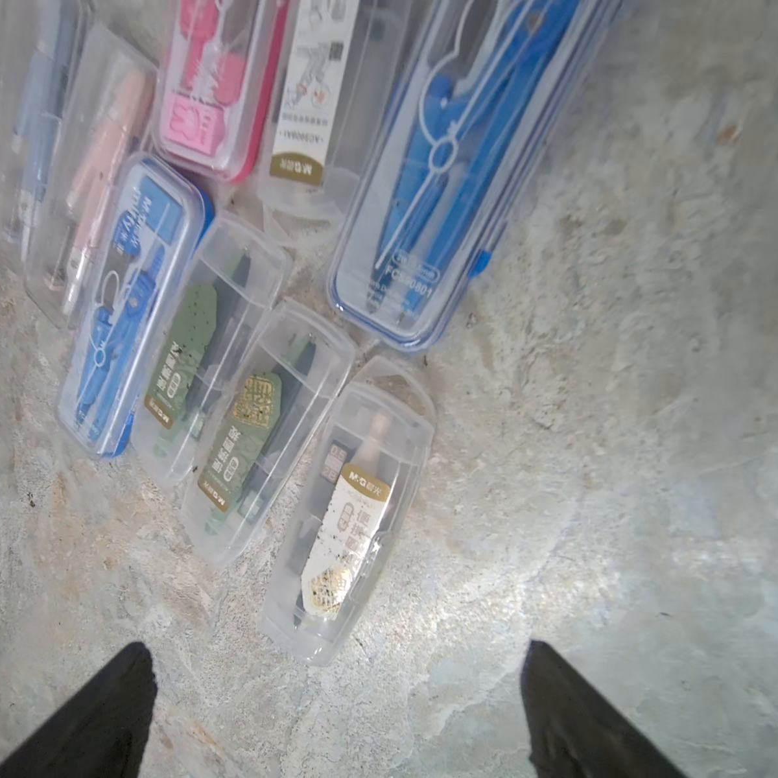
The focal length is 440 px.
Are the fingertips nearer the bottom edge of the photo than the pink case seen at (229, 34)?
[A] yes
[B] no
A
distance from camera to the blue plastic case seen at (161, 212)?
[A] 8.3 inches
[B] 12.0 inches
A
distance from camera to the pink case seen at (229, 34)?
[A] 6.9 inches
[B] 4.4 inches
A
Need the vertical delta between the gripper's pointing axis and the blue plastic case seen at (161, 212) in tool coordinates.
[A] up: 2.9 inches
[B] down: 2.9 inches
A
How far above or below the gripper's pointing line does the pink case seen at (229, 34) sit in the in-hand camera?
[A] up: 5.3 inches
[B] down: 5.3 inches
A
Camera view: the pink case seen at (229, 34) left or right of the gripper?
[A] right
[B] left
B
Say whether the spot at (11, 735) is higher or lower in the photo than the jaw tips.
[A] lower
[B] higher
A
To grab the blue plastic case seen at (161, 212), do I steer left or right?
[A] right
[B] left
B
